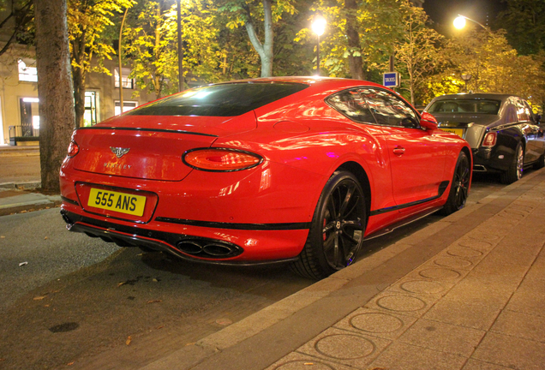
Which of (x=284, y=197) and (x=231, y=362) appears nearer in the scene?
(x=231, y=362)

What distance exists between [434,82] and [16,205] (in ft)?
113

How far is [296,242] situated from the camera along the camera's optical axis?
11.6ft

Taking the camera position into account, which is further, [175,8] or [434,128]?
[175,8]

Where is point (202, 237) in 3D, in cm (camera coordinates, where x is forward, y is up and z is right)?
(322, -32, -42)

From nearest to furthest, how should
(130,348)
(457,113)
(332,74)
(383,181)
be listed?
(130,348)
(383,181)
(457,113)
(332,74)

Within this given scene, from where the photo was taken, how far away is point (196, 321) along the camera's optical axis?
318 centimetres

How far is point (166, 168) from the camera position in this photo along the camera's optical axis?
3305 millimetres

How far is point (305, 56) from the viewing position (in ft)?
116

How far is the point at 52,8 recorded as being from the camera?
875 centimetres

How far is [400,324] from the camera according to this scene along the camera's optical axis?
8.87 ft

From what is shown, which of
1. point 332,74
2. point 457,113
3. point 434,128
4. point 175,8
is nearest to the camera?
point 434,128

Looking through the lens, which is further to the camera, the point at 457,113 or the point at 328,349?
the point at 457,113

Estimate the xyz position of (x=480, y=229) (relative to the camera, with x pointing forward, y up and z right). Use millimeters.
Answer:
(5070, -416, 1960)

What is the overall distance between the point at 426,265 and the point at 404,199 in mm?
1162

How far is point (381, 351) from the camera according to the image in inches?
94.3

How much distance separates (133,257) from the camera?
462 cm

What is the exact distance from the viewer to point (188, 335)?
2971 mm

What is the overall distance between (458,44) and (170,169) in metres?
37.6

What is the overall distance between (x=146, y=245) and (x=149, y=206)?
250 millimetres

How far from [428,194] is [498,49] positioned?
113 ft

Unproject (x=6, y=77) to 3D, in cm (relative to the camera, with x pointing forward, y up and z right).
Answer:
(3020, 604, -1495)

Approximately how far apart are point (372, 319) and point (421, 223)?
3.47 meters
